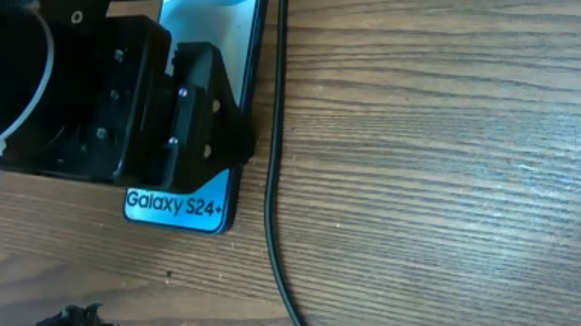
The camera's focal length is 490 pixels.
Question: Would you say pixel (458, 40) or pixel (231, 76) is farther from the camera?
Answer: pixel (231, 76)

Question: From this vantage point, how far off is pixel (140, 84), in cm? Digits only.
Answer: 19.8

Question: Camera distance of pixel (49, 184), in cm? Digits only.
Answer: 35.8

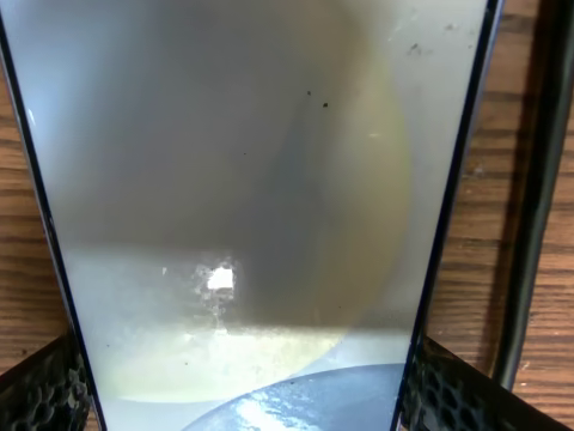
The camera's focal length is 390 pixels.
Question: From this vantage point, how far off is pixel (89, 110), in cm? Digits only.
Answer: 6.1

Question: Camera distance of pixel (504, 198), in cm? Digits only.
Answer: 8.1

